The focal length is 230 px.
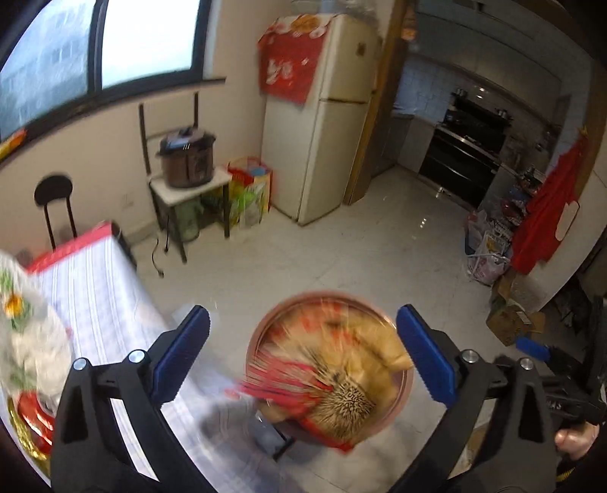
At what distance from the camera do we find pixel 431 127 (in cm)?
227.0

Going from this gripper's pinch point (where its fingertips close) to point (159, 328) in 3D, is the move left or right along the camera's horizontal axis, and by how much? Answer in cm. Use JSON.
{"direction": "left", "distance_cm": 19.4}

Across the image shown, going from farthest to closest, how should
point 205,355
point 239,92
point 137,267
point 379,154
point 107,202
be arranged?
point 379,154 → point 239,92 → point 137,267 → point 107,202 → point 205,355

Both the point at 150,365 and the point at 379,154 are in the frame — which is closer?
the point at 150,365

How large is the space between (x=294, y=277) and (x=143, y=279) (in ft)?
2.902

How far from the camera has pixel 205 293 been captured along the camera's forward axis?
1124 mm

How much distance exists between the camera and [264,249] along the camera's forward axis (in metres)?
1.427

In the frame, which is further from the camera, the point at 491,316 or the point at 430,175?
the point at 430,175

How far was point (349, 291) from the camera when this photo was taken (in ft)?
4.238

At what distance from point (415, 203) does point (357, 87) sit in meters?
1.489

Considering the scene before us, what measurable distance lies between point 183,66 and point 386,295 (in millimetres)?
1888

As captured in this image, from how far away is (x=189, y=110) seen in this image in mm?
1086

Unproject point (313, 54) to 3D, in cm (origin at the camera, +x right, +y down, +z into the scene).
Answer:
(5.1, -98.5, 92.7)

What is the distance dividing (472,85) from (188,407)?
12.015 ft

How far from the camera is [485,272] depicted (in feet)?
4.702

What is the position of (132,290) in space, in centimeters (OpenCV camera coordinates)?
(-26.3, 7.4, 28.2)

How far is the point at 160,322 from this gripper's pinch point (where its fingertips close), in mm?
258

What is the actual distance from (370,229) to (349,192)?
0.346 metres

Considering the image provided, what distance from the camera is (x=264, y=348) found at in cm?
31.1

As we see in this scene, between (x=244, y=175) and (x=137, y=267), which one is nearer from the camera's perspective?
(x=137, y=267)

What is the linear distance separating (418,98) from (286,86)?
8.267 ft

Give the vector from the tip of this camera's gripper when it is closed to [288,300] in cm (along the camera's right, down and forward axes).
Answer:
(-2.4, 6.0, 24.2)

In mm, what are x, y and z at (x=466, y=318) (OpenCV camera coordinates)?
(1102, 513, 1235)

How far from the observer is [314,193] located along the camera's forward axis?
1.483 m

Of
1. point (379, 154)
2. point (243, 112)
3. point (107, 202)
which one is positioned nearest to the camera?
point (107, 202)

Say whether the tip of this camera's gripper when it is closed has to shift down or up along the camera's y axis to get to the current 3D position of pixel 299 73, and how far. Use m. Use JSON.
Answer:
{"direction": "up", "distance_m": 0.966}

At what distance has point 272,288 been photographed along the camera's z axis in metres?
1.222
